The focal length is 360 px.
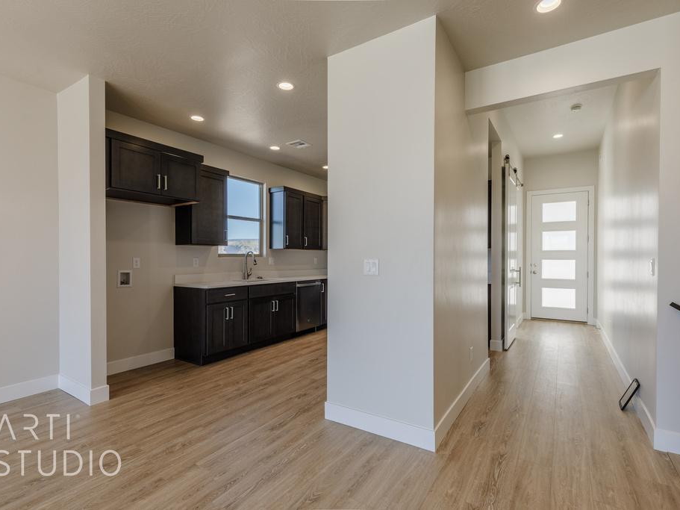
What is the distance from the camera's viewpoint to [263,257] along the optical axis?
5.50m

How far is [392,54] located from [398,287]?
5.02 ft

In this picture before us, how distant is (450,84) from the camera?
2.52m

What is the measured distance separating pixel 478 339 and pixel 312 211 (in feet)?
11.5

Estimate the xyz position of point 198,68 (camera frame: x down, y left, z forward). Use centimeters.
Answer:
(-145, 110, 283)

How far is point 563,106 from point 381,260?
11.1 ft

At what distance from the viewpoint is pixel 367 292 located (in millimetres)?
2512

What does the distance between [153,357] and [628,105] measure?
534cm

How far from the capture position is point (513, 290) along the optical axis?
524 centimetres

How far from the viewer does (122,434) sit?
2429 mm

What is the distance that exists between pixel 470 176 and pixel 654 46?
137 centimetres

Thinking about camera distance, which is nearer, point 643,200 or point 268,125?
point 643,200

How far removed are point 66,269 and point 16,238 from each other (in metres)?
0.43

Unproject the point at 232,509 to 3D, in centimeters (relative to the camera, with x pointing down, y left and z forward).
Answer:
(120, 50, 171)

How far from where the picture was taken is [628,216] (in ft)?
10.3

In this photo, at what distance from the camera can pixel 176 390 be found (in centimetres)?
323

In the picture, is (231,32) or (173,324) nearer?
(231,32)

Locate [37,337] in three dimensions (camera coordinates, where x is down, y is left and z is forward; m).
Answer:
(0.71, 2.63, 3.18)

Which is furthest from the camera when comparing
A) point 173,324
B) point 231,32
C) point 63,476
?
point 173,324

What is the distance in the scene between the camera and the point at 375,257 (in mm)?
2479

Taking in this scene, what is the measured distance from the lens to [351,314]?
259 centimetres

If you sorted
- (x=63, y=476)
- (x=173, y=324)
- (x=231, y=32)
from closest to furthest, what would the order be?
(x=63, y=476)
(x=231, y=32)
(x=173, y=324)

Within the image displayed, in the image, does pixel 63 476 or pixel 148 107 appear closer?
pixel 63 476
